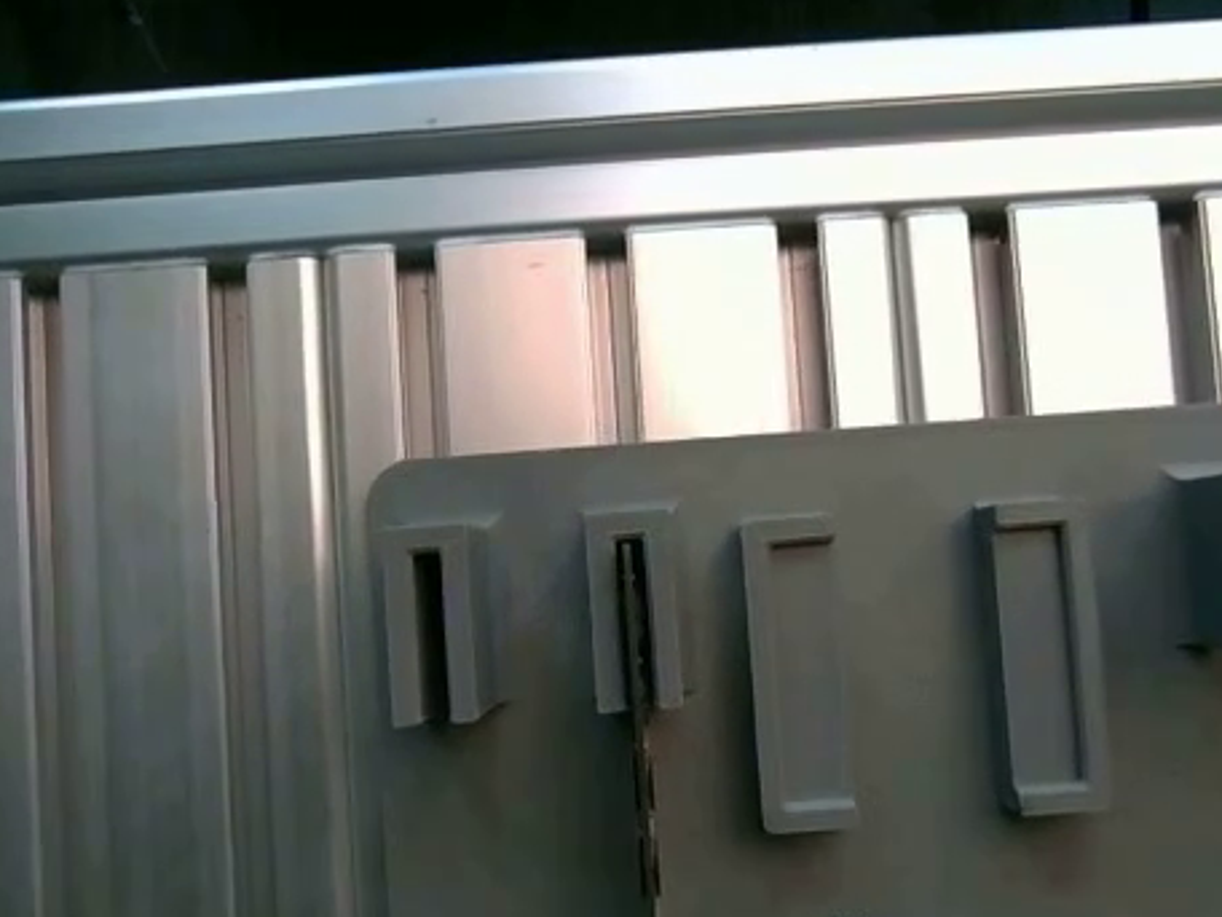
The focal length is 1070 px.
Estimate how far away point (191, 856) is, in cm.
21.3
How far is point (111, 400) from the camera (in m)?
0.217
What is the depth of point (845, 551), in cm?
20.9
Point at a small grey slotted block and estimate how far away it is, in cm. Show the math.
Pixel: (1038, 567)
Edge pixels: (1032, 499), (1055, 812)
Size in pixels = sqrt((1055 - 1032)^2 + (812 - 499)^2) = 314 px
Actual size ≈ 5.8 cm
Distance from the camera = focal length * actual size / size in pixels = 1070 * 5.8 / 314 = 19.8 cm
